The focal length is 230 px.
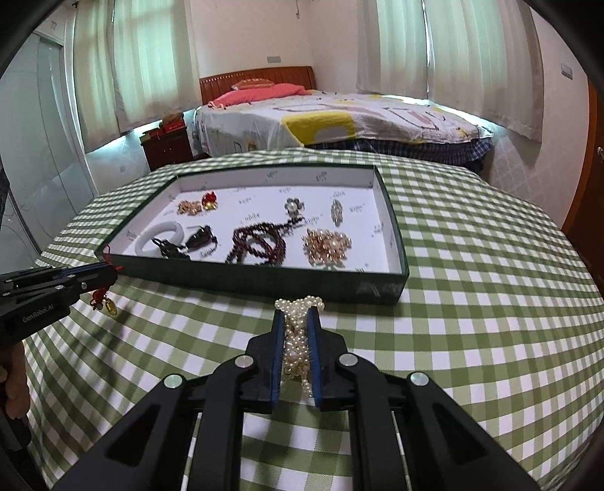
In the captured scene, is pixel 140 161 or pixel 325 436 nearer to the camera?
pixel 325 436

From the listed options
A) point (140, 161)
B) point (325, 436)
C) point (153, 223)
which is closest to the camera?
point (325, 436)

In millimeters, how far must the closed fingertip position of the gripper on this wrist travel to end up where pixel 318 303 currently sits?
18

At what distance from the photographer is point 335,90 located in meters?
2.072

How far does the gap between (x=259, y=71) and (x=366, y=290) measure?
2804 mm

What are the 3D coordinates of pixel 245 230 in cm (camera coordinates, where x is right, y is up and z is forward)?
(-5.0, 3.0, 23.0)

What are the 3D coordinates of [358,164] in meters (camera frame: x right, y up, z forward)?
(0.089, 0.133, 0.295)

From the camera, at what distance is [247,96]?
65.90 inches

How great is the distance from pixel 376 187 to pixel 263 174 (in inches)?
6.47

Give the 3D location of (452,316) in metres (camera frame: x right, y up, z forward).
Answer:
(0.128, -0.045, 0.151)

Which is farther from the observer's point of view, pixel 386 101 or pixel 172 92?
pixel 172 92

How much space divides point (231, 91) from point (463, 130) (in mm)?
1977

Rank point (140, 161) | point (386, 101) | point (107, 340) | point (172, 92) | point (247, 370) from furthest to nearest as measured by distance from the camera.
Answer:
point (140, 161) → point (172, 92) → point (386, 101) → point (107, 340) → point (247, 370)

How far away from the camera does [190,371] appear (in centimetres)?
13.8

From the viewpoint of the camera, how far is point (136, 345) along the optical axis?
15.3cm

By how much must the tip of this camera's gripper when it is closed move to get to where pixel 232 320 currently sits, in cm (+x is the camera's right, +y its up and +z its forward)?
(-4.9, -1.0, 4.2)

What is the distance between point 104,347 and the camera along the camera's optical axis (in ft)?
0.489

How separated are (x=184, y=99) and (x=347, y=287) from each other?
2.531 metres

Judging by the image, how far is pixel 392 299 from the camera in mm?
162

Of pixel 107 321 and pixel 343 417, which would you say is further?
pixel 107 321

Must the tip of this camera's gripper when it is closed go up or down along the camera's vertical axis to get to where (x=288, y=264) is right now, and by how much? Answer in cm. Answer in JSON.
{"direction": "up", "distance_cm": 3.2}

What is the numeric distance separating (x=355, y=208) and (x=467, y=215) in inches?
6.67

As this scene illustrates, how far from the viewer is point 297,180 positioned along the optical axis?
326 millimetres

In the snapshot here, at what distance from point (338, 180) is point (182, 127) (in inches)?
81.41

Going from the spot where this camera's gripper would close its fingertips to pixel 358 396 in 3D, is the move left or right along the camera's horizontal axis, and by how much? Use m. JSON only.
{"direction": "right", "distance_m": 0.018}

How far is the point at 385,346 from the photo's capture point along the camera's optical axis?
143mm

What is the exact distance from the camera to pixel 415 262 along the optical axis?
0.200 m
